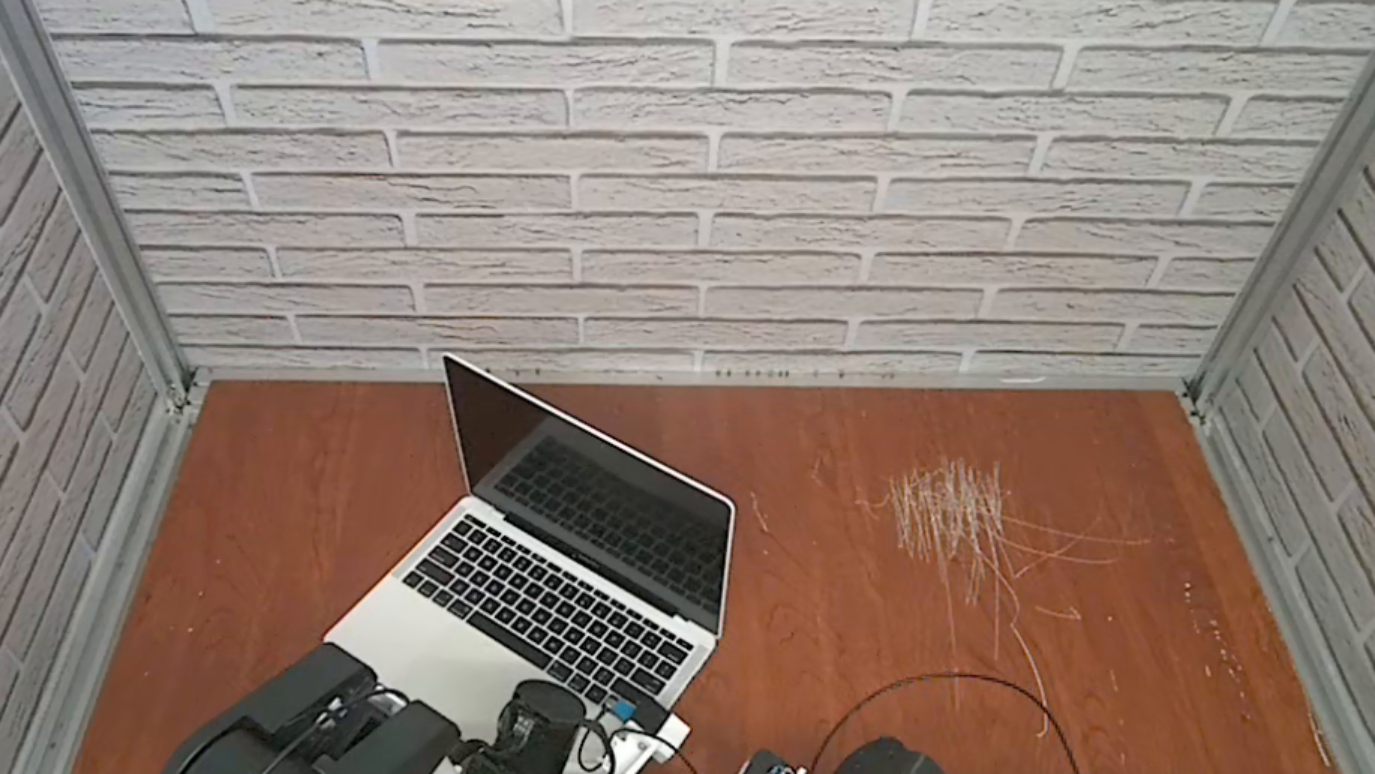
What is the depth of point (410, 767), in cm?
54.6
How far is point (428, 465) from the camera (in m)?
1.16
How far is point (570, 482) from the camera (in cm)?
111.6
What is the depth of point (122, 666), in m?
1.01
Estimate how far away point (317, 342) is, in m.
1.24
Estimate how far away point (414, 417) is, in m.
1.20
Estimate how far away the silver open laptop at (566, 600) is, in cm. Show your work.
Actual size ≈ 30.9 cm
Endpoints: (428, 531), (704, 669)
Apparent size = √((704 - 428)² + (669 - 531)²) = 309 px
Focal length ≈ 1090 px
Distance = focal length · actual size / apparent size = 1090 · 30.9 / 309 = 109.0 cm
